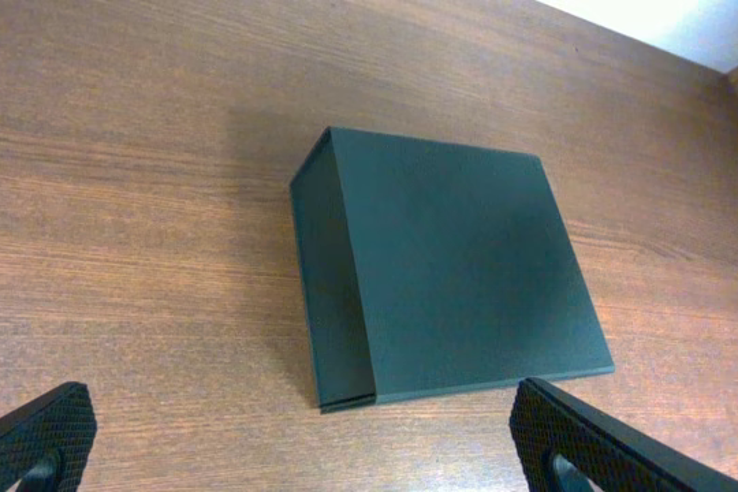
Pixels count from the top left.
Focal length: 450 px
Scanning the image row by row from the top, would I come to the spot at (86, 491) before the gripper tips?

no

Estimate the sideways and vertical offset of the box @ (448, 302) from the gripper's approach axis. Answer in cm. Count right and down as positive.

(9.1, 8.4)

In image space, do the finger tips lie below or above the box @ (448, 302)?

below

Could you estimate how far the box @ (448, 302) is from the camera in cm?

28.3

